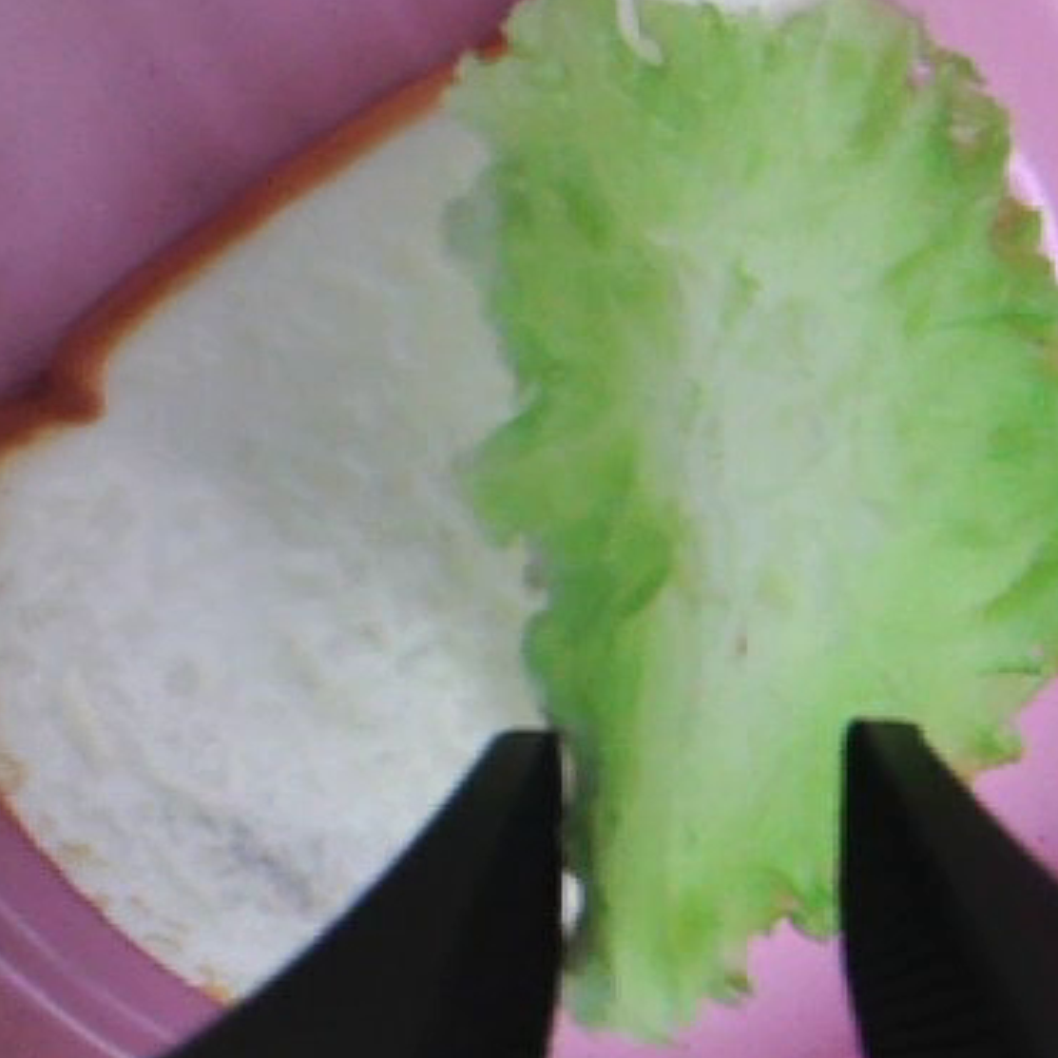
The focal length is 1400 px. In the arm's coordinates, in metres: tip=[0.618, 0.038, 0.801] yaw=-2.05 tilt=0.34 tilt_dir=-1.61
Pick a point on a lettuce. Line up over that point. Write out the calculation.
Lettuce: at (811, 483)
Where the gripper would land: (672, 794)
Offset right in the image ≈ 0.022 m
Offset up in the image ≈ 0.022 m
Image right, in the arm's axes = (cos(yaw), sin(yaw)) = (cos(-2.05), sin(-2.05)) = (-0.461, -0.887)
Image up, in the arm's axes = (-sin(yaw), cos(yaw)) = (0.887, -0.461)
Move = offset right × image right + offset up × image up = 0.022 × (-0.461, -0.887) + 0.022 × (0.887, -0.461) = (0.009, -0.030) m
Goal = tip + move = (0.618, 0.038) + (0.009, -0.030) = (0.627, 0.008) m
Distance to move = √(0.009² + (-0.030)²) = 0.031 m
Lined up to begin with (within 0.02 m)? 0.031 ≥ 0.02, so no
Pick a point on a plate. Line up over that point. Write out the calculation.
Plate: at (58, 41)
Where the gripper would land: (672, 794)
Offset right in the image ≈ -0.051 m
Offset up in the image ≈ 0.066 m
Image right, in the arm's axes = (cos(yaw), sin(yaw)) = (cos(-2.05), sin(-2.05)) = (-0.461, -0.887)
Image up, in the arm's axes = (-sin(yaw), cos(yaw)) = (0.887, -0.461)
Move = offset right × image right + offset up × image up = -0.051 × (-0.461, -0.887) + 0.066 × (0.887, -0.461) = (0.082, 0.015) m
Goal = tip + move = (0.618, 0.038) + (0.082, 0.015) = (0.700, 0.053) m
Distance to move = √(0.082² + 0.015²) = 0.083 m
Lined up to begin with (within 0.02 m)? 0.083 ≥ 0.02, so no
